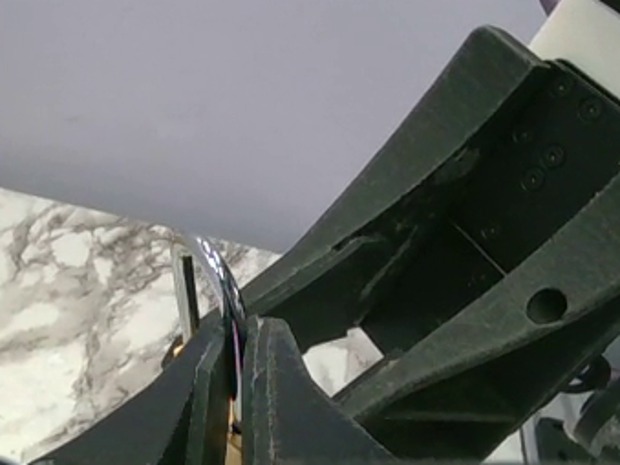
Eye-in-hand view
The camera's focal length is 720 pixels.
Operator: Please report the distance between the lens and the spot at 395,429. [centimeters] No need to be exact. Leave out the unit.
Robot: 18
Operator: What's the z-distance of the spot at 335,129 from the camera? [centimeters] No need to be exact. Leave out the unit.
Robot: 72
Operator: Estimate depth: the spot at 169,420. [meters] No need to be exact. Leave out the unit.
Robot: 0.09
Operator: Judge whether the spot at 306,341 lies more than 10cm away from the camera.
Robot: Yep.
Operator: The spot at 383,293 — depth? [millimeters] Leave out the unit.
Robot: 221
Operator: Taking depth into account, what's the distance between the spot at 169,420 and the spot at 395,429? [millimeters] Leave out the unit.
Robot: 98
